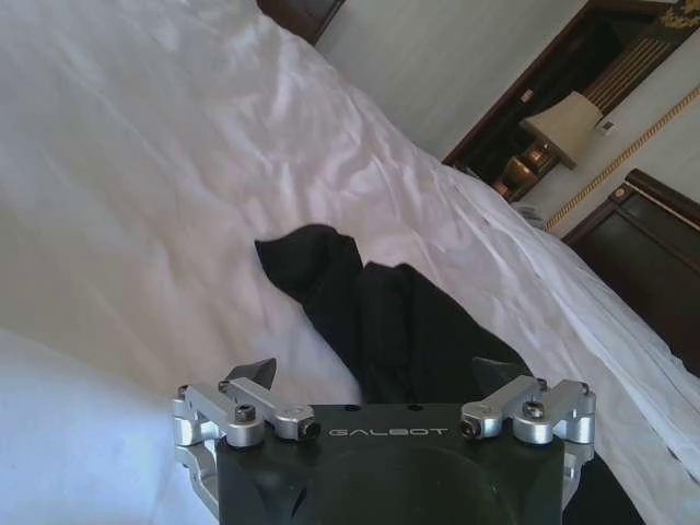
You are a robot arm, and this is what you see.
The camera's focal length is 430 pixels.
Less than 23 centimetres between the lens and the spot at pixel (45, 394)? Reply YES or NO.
YES
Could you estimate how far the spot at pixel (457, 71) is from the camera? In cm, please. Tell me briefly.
Depth: 351.0 centimetres.
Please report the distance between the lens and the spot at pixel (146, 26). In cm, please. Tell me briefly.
Close to 44.2 centimetres.
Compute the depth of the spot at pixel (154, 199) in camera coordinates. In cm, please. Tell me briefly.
26.8 centimetres, roughly.
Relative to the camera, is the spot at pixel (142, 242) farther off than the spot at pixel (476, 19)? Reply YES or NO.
NO
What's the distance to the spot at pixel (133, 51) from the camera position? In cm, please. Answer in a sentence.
Its depth is about 36.0 centimetres.
